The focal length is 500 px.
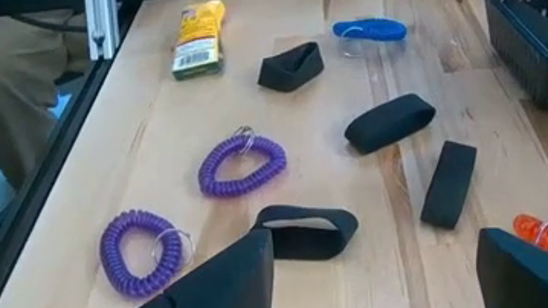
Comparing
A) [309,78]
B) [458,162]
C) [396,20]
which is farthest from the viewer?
[396,20]

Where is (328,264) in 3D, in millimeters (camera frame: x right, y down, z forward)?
(29, 58, 258)

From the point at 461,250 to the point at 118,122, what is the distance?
0.259 meters

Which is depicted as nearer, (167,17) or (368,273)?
(368,273)

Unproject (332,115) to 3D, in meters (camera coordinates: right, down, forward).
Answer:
(0.041, -0.027, 0.345)

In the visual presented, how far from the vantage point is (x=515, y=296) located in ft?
0.273

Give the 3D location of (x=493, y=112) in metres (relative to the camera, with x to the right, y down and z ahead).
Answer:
(0.148, -0.028, 0.318)

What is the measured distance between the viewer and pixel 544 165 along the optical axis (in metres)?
0.278

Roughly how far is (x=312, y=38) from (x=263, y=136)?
124 millimetres

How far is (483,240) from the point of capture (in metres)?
0.098

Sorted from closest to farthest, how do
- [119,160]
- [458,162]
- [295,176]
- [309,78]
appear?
[458,162]
[295,176]
[119,160]
[309,78]

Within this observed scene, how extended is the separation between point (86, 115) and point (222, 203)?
0.155m

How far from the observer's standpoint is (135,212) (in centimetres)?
30.0

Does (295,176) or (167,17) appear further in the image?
(167,17)

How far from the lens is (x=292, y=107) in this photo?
1.174 ft

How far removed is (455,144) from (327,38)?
0.170m

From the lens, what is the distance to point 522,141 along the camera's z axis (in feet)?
0.968

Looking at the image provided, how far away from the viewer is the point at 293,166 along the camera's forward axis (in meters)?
0.315

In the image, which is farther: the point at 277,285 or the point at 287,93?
the point at 287,93

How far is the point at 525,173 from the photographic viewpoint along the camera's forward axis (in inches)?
10.86

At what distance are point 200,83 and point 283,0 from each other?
138 mm

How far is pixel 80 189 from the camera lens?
0.335 m

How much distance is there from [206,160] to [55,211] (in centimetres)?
9.7
